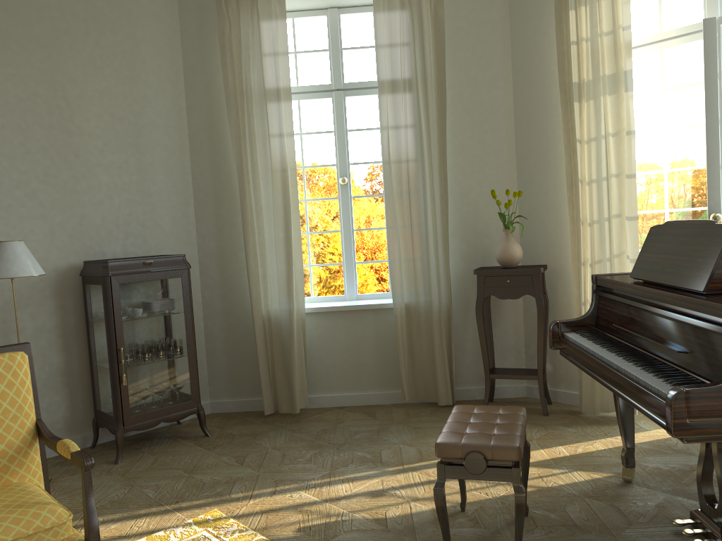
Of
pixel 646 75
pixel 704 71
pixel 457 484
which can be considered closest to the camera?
pixel 457 484

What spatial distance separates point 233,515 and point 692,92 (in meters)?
4.09

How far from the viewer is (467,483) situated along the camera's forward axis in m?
3.57

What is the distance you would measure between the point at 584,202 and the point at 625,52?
1.04 m

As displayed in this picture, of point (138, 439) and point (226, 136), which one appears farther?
point (226, 136)

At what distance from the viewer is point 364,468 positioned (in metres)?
3.89

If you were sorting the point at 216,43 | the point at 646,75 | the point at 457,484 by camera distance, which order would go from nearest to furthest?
1. the point at 457,484
2. the point at 646,75
3. the point at 216,43

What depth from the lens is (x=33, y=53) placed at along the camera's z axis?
14.4 ft

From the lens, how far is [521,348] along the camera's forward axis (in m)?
5.22

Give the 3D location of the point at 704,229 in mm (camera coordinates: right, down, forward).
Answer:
(1400, -168, 2546)

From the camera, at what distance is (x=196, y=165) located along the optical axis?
5.21 metres

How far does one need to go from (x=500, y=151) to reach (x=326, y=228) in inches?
63.7

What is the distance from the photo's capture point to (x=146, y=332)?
4.39 m

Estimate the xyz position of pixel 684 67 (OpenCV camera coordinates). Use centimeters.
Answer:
(229, -143, 441)

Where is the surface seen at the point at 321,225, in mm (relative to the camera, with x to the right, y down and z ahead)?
(-346, -402, 5526)

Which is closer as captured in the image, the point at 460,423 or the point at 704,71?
the point at 460,423

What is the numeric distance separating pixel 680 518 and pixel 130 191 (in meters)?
4.22

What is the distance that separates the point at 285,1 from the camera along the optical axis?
5.17 meters

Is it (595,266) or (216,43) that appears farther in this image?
(216,43)

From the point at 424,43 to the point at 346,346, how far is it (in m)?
2.52

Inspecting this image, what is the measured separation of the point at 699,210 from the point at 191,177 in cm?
391

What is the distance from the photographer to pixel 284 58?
4.96m

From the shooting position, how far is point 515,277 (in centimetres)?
471
